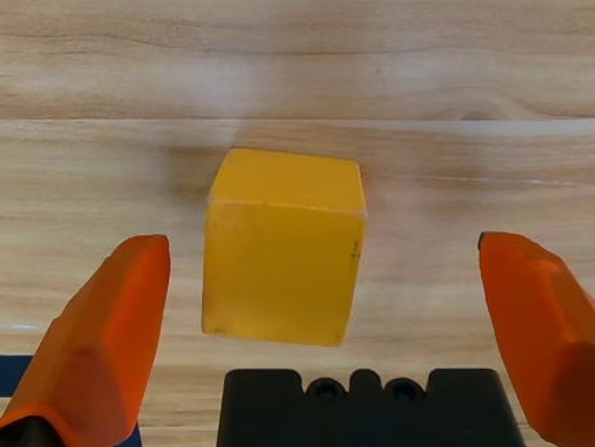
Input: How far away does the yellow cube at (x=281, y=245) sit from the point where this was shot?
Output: 131 millimetres.
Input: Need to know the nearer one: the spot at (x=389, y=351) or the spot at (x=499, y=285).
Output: The spot at (x=499, y=285).
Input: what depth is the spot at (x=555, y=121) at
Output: 156 millimetres.
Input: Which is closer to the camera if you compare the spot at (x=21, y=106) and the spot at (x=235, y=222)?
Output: The spot at (x=235, y=222).
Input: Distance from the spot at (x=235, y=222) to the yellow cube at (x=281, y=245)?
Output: 12 millimetres.
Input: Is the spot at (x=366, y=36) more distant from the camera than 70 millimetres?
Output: Yes.
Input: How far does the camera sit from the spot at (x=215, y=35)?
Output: 147 millimetres.
